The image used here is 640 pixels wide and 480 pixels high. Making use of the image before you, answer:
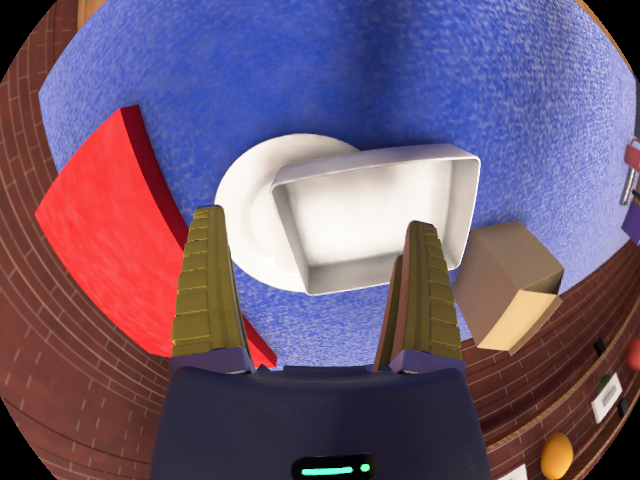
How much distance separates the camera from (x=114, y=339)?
2.615 feet

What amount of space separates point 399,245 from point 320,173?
7.16 inches

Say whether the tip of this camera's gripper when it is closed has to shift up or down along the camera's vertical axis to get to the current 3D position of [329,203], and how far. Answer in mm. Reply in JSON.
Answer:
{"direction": "up", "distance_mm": 44}

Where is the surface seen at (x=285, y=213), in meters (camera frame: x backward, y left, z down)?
(-0.232, 0.038, -0.029)

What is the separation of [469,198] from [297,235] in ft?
0.723

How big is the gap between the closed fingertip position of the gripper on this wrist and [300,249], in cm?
13.8

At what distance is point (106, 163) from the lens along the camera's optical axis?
0.620 feet

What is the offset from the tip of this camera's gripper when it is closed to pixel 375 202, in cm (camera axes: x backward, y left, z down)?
(-11.5, -7.3, -4.6)

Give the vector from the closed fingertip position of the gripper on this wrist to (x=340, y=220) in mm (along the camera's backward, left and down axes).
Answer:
(-131, -29, -24)

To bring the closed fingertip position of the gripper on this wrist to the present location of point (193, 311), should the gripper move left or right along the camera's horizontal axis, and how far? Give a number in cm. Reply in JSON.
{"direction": "left", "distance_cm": 4.1}

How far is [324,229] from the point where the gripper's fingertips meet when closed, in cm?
13.9

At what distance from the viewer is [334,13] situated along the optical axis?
14.3 centimetres

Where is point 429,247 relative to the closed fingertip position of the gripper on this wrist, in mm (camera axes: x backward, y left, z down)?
(37, -64, 6)

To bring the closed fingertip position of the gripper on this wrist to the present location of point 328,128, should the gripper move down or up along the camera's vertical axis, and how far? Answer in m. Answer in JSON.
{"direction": "up", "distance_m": 0.131}

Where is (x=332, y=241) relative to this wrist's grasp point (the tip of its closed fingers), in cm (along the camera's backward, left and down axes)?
(-15.1, -2.0, 0.4)

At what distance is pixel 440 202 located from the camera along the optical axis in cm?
26.1

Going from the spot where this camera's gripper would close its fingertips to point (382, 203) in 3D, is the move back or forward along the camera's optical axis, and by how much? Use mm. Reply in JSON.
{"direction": "forward", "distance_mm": 116}

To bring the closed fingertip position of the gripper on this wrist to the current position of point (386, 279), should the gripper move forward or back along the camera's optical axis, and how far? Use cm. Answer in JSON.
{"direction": "forward", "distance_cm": 12.6}

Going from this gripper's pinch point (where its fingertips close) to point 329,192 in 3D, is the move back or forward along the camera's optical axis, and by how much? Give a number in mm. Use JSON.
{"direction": "forward", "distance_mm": 107}

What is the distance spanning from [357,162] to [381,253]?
163 mm
